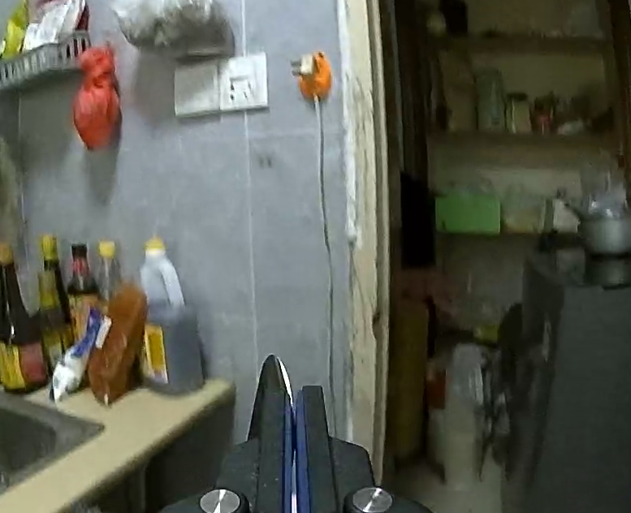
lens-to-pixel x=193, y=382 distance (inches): 31.7
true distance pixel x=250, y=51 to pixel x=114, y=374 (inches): 22.3
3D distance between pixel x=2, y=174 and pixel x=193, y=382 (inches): 24.6
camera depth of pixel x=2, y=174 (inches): 36.1
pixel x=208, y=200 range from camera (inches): 32.1
